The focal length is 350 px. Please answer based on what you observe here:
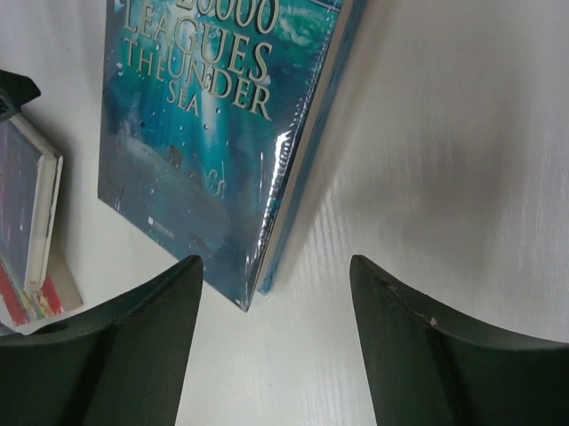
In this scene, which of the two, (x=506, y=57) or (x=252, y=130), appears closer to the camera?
(x=506, y=57)

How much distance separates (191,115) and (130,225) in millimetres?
146

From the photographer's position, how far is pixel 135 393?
81mm

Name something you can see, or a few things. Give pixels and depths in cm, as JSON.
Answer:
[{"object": "purple book", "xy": [27, 213], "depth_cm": 31.6}]

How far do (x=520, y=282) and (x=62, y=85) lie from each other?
35.6 cm

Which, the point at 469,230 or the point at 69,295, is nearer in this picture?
the point at 469,230

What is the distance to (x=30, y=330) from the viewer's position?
44.8 cm

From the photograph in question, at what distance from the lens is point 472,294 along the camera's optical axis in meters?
0.15

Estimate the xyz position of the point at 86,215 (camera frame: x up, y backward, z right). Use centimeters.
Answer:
(0.1, -32.8, -18.8)

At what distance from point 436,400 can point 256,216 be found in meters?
0.12

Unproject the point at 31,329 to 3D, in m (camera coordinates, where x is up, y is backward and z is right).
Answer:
(-0.148, -0.445, -0.327)

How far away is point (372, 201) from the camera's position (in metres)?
0.16

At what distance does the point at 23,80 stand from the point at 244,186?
7.25 inches

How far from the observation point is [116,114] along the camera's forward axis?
0.22m

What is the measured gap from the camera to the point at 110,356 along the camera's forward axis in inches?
2.72

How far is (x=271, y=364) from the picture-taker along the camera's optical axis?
0.23 m

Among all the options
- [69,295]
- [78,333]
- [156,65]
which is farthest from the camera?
[69,295]

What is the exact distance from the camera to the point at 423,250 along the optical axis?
0.16 metres
